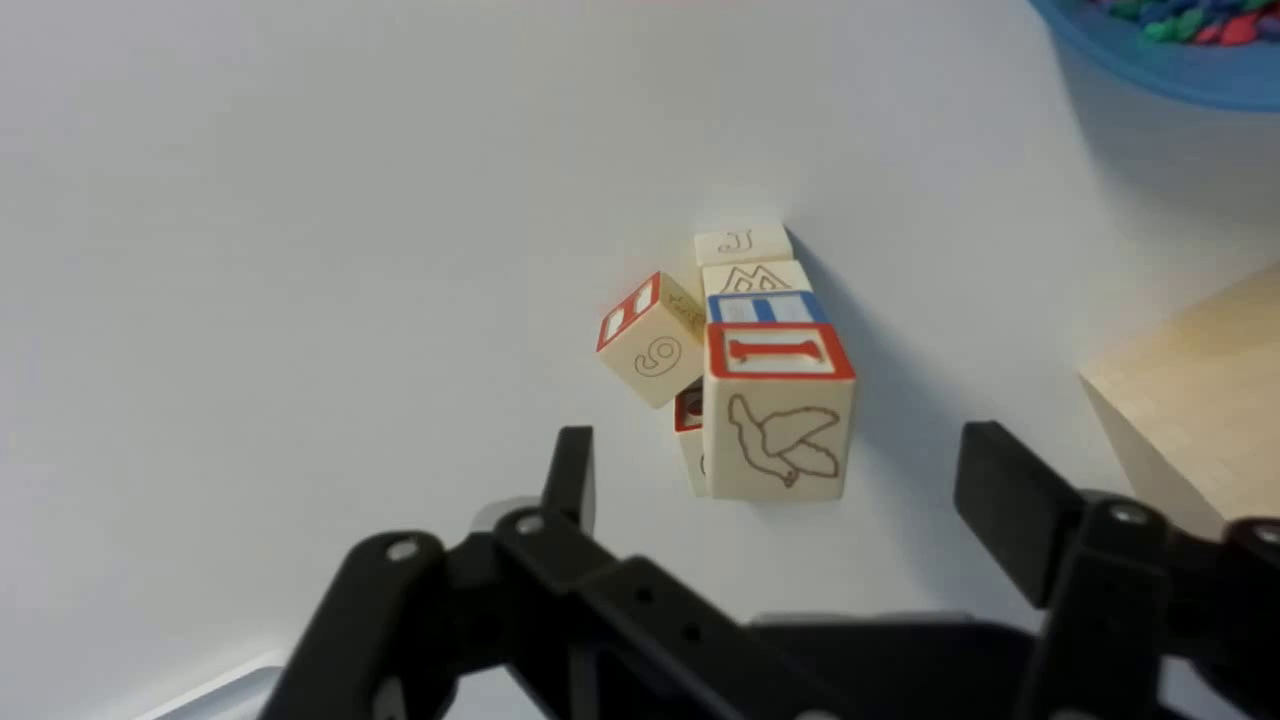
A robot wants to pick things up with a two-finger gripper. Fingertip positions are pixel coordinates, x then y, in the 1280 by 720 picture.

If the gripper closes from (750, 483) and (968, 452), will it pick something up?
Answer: No

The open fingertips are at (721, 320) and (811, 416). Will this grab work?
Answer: No

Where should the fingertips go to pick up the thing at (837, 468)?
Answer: [[658, 379], [872, 375]]

